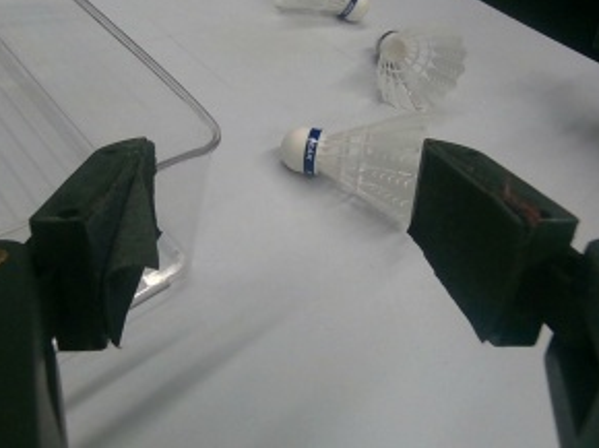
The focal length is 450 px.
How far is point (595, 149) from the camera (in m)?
0.364
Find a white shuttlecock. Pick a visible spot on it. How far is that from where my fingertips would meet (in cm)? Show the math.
Where the fingertips would meet: at (282, 181), depth ≈ 10.8 cm
White shuttlecock: at (422, 54), depth ≈ 33.7 cm
Ahead = object depth - fingertip depth = 33.7 - 10.8 = 22.9 cm
Right of the fingertips ≈ 11.5 cm
Down from the fingertips ≈ -10.6 cm
Straight-line distance = √(ahead² + right² + down²) = √(22.9² + 11.5² + (-10.6)²) = 27.7 cm
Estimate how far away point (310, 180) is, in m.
0.260
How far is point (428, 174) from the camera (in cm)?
10.3
